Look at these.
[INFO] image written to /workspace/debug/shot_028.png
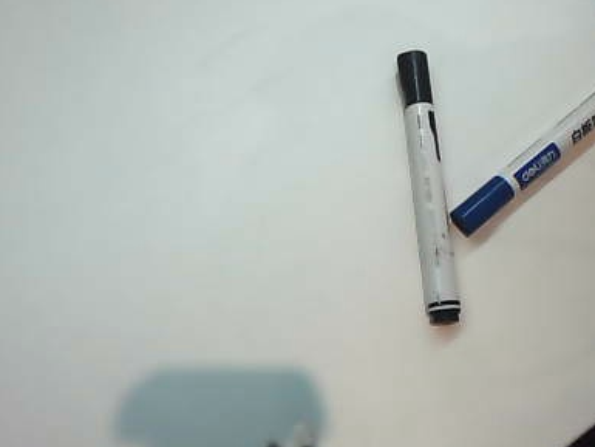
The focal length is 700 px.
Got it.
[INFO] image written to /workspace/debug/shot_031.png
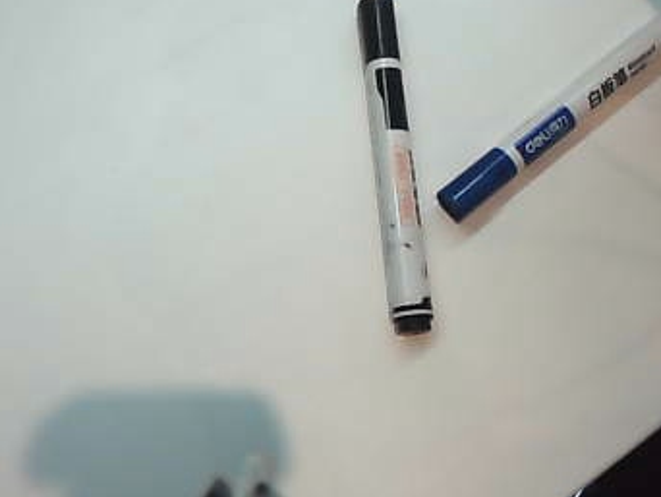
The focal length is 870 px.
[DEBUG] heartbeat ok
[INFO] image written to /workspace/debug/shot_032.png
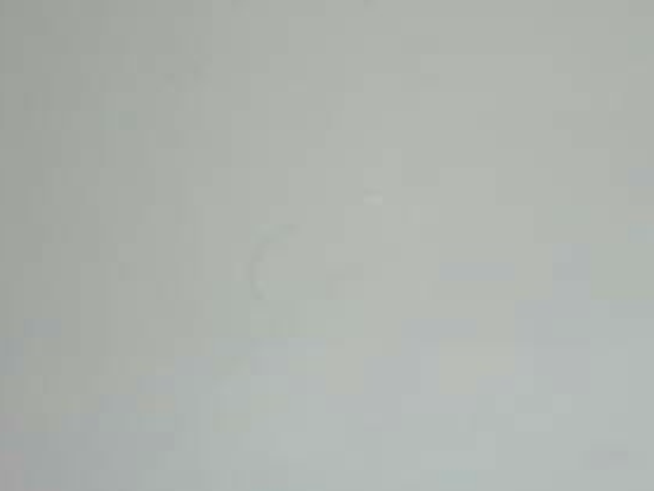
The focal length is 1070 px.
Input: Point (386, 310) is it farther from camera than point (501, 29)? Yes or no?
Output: No
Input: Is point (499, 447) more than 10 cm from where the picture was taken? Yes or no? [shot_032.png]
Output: Yes
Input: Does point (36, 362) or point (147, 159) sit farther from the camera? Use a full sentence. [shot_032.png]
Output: Depth comparison of point (36, 362) and point (147, 159): the farther is point (147, 159).
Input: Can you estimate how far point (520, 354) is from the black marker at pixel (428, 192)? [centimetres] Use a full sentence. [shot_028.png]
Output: The actual distance between the black marker at pixel (428, 192) and point (520, 354) is close to 8.9 cm.
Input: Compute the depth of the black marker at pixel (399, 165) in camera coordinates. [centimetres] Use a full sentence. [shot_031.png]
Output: The depth of the black marker at pixel (399, 165) is 35.0 cm.
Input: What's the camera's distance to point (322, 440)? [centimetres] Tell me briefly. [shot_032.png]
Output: In camera coordinates, point (322, 440) has a depth of 25.0 cm.
